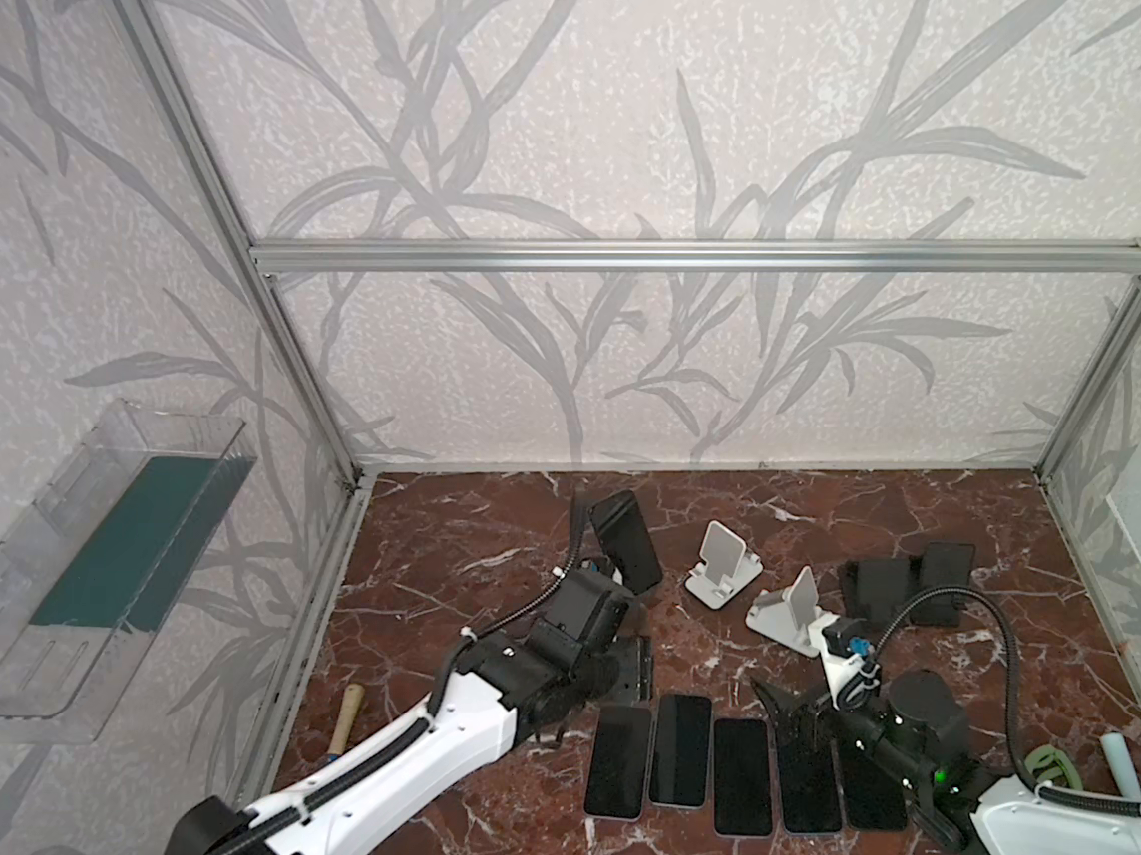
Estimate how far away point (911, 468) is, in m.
1.262
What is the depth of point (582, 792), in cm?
89.4
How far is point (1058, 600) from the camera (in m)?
1.084
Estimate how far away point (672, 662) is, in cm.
101.6
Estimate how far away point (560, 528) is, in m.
1.180
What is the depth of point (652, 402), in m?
1.190
